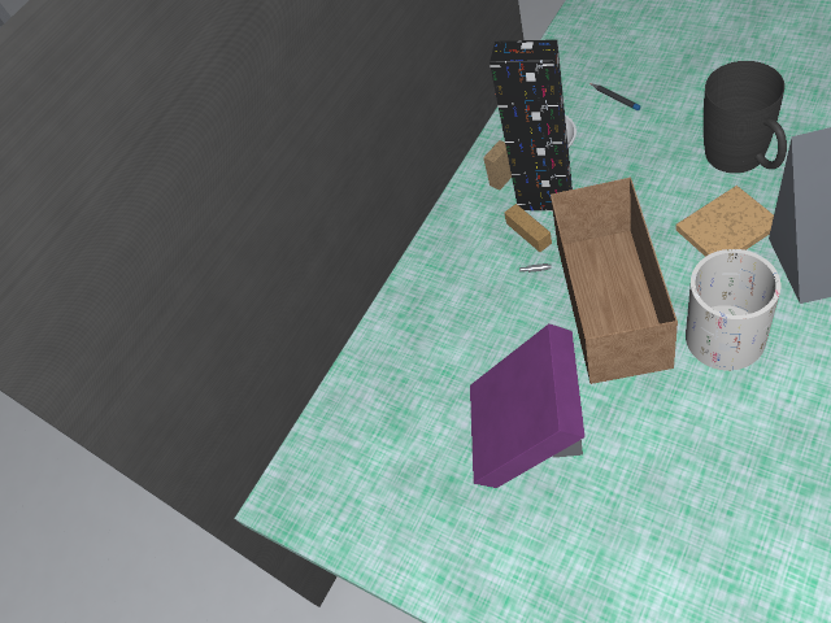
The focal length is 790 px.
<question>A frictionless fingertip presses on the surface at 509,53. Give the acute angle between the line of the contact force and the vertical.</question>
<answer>0 degrees</answer>
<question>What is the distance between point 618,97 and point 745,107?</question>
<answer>17.5cm</answer>
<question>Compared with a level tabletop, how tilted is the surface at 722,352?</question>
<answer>90 degrees</answer>
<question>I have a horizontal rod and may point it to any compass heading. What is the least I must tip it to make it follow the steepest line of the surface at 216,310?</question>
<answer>90 degrees</answer>
